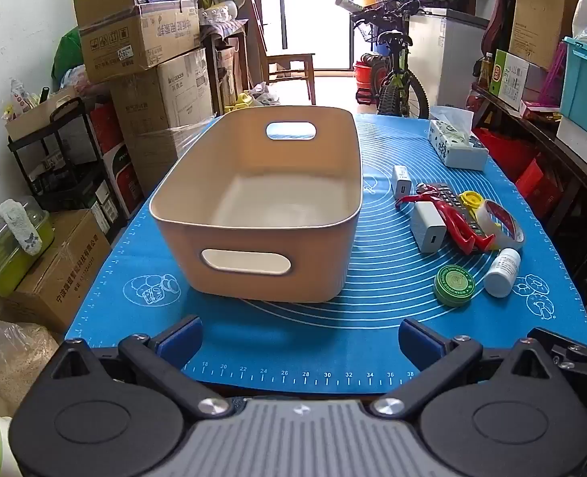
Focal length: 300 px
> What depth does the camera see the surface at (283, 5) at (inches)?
95.3 in, roughly.
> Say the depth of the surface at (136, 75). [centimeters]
It's roughly 83.8 cm from the lens.
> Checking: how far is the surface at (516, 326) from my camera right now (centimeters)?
About 26.0 cm.
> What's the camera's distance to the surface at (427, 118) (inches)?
58.1 in, roughly.
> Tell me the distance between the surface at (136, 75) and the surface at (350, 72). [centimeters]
About 266.2 cm, straight-line.
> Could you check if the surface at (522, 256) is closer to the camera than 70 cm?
Yes
